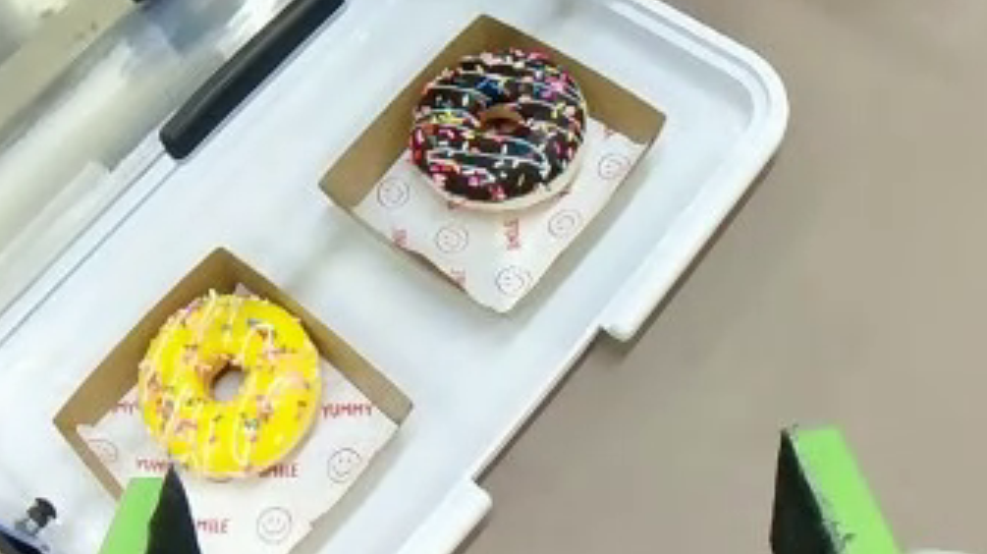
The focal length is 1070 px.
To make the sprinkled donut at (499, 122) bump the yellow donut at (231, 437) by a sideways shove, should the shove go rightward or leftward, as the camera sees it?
Leftward
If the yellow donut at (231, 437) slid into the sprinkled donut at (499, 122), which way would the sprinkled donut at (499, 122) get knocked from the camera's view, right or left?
Right
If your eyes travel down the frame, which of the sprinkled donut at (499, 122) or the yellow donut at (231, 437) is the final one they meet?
The yellow donut
